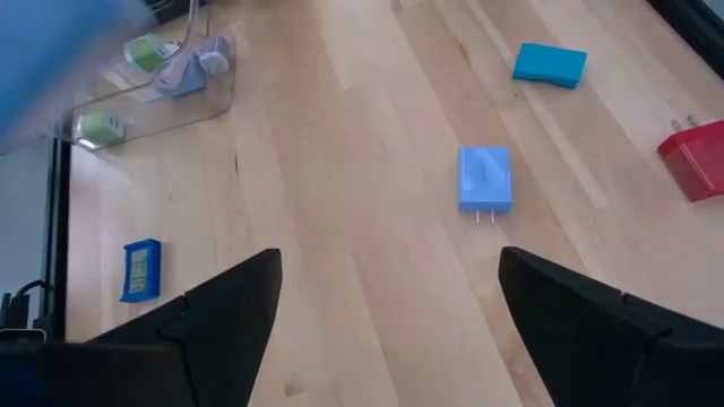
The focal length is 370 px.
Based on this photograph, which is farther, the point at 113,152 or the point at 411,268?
the point at 113,152

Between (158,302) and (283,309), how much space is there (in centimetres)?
14.3

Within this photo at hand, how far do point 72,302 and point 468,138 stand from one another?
0.472m

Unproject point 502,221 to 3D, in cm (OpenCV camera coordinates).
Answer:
(13.1, 1.8, 33.7)

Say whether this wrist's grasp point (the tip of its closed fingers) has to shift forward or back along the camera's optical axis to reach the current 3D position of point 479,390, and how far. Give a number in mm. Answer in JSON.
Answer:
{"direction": "forward", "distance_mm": 185}

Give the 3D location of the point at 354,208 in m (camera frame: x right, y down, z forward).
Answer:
(-0.006, 0.008, 0.375)

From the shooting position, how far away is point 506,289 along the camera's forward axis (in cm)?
10.3

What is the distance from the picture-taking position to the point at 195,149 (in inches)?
17.67

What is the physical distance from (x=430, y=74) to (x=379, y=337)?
0.936ft

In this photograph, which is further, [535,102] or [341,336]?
[535,102]

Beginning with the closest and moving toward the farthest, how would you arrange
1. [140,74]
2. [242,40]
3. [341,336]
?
[341,336] → [140,74] → [242,40]

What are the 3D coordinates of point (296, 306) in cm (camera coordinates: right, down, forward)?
(-6.1, 10.1, 35.1)

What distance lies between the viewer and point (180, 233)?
1.348 feet

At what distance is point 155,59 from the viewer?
16.32 inches

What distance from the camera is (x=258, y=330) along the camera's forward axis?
0.289 feet

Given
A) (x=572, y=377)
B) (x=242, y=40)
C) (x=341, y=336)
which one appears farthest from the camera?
(x=242, y=40)

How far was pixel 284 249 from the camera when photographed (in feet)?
1.234

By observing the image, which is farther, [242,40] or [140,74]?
[242,40]

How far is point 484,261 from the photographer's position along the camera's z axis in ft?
1.078

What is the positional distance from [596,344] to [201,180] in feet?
1.418

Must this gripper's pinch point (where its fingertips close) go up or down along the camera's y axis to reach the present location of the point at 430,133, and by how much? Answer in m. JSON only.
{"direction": "up", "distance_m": 0.089}

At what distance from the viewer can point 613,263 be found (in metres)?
0.305

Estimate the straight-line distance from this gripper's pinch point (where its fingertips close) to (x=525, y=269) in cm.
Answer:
3.5

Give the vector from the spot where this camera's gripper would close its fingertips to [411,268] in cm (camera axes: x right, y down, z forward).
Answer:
(3.7, 4.4, 23.2)

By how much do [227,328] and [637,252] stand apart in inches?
13.65

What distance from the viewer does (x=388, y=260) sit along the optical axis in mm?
348

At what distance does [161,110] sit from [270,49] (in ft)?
0.544
